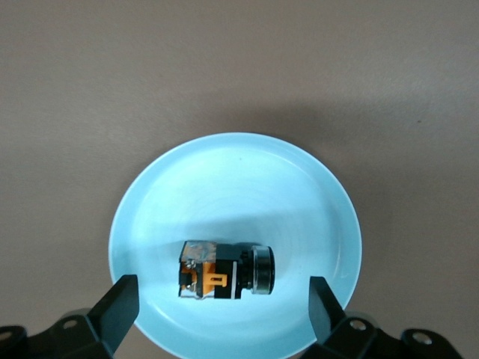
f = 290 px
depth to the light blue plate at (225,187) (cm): 22
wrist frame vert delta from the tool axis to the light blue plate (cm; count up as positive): 5
